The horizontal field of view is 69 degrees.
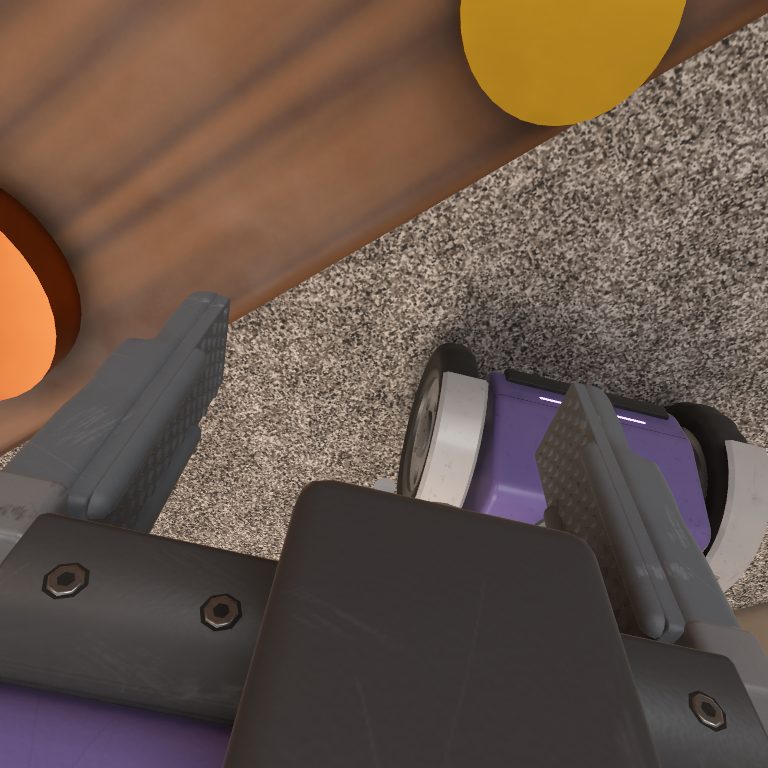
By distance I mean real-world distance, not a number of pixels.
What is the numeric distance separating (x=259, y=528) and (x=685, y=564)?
140.3 cm

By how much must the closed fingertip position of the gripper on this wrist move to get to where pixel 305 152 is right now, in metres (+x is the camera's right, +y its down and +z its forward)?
(-0.034, -0.090, 0.061)

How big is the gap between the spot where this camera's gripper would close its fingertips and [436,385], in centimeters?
84.4

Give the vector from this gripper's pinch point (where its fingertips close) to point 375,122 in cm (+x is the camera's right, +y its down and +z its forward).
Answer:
(-0.6, -9.9, 5.3)

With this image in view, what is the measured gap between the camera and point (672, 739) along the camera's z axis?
0.07 m

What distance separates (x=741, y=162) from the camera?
0.87 metres

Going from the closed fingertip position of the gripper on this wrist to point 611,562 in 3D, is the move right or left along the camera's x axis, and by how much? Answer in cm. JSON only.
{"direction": "right", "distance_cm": 4.3}

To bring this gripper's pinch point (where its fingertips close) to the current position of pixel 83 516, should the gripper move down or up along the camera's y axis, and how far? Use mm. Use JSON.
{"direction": "down", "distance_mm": 21}

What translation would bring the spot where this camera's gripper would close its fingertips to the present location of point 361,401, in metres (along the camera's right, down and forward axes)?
(-0.050, 0.038, 1.015)

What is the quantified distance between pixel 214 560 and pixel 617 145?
0.97 metres

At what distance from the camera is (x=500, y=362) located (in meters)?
1.10

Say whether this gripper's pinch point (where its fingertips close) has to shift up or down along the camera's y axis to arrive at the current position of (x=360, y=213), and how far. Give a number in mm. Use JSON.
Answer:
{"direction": "up", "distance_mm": 70}

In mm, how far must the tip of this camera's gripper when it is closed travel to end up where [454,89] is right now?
118

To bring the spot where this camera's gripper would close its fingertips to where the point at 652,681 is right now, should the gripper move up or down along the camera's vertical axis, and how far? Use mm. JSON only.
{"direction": "down", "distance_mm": 39}

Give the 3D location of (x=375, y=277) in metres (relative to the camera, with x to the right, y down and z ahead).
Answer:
(-0.016, -0.195, 1.016)

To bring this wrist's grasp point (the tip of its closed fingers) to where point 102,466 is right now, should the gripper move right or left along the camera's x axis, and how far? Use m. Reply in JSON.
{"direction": "left", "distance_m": 0.049}

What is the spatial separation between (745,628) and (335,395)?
1218 mm

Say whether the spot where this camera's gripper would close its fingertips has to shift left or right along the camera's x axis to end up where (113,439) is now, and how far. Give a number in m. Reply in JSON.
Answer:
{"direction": "left", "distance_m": 0.049}

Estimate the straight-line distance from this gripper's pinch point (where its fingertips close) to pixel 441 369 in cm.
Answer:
74.7

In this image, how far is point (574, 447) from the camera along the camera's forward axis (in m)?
0.14
